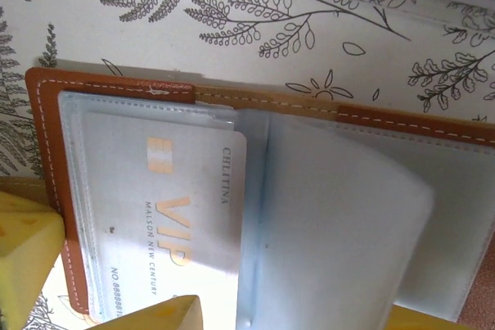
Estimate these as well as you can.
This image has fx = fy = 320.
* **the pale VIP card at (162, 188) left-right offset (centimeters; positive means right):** -3.4
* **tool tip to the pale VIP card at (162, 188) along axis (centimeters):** 2.3
